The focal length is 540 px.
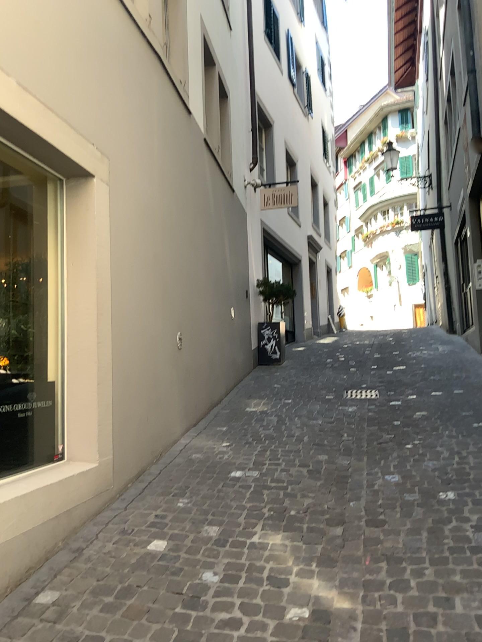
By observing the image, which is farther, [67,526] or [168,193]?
[168,193]

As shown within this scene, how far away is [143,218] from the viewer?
4.02 metres

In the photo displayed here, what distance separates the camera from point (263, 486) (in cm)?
342

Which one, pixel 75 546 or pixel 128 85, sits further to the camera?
pixel 128 85

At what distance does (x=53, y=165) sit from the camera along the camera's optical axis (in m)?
3.16

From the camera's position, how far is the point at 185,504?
317cm

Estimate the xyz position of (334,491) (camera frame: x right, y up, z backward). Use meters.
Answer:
(0.56, -1.05, -3.27)

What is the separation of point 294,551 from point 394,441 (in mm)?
1810

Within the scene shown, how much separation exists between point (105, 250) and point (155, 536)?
1.69m

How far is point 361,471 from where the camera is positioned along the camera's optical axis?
3.56m

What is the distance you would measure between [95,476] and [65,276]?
121 centimetres

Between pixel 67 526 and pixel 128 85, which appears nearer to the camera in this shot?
pixel 67 526

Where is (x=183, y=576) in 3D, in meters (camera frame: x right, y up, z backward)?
(-0.26, -1.14, -2.38)

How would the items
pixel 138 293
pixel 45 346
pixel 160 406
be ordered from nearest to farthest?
pixel 45 346, pixel 138 293, pixel 160 406

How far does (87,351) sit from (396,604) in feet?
6.96

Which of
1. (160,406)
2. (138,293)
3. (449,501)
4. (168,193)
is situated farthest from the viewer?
(168,193)

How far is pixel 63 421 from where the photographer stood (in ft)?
10.5

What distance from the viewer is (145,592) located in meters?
2.26

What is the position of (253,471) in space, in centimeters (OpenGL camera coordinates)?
(8, -105, -370)

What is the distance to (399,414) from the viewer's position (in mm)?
4852

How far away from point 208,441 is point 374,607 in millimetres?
2501

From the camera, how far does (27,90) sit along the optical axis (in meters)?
2.62

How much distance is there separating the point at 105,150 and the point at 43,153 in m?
0.52
